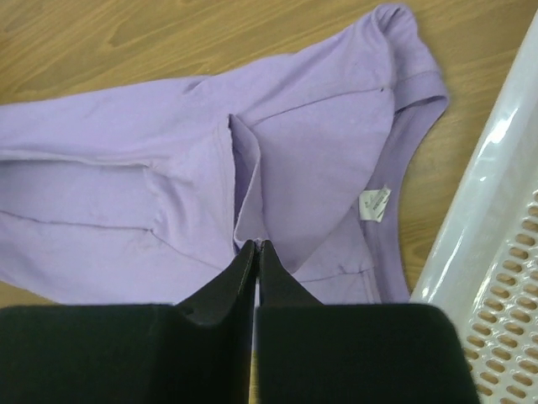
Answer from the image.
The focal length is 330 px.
Operator: Drag the lavender cloth at 135,187 horizontally toward the nearest side edge of the frame. Which of its sides is at the back, right or left?
Robot: right
Operator: Sorting detections by x descending, would the lavender cloth at 135,187 come after or before an object sitting exactly at the image centre?
Robot: after
